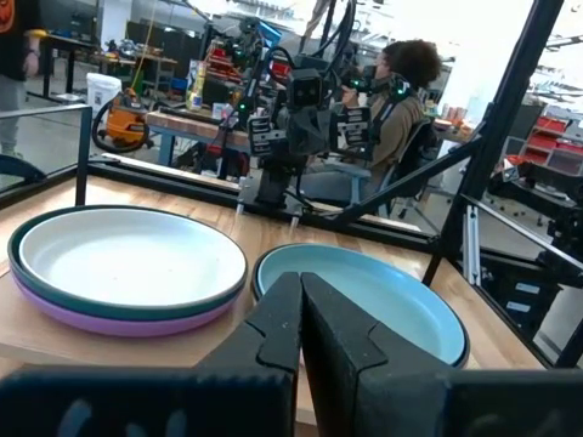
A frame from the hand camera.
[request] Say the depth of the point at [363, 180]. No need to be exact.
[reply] 199 centimetres
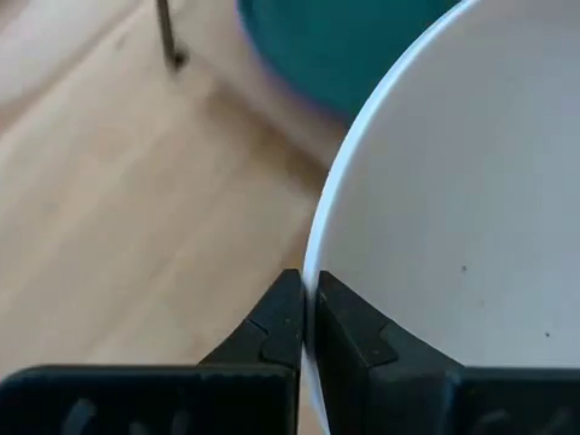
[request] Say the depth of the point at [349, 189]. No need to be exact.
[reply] 11 centimetres
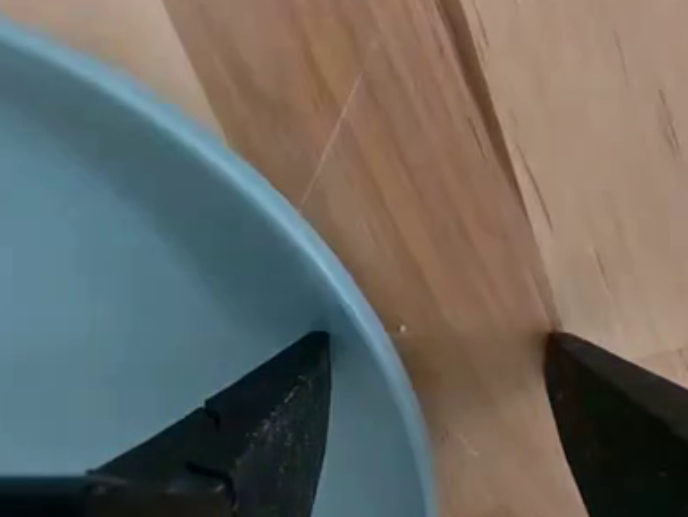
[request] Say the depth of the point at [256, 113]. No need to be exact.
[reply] 10 centimetres
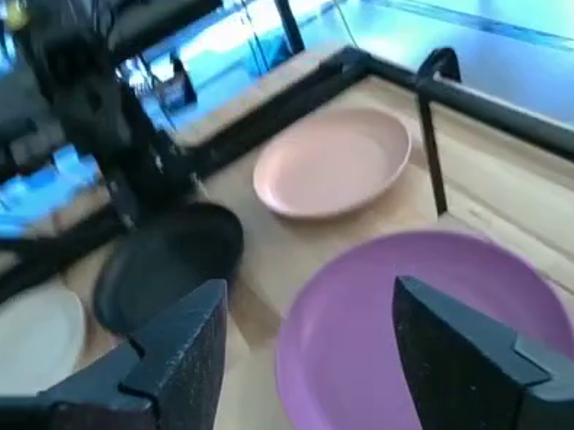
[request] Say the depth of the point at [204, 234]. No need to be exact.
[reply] 59 centimetres
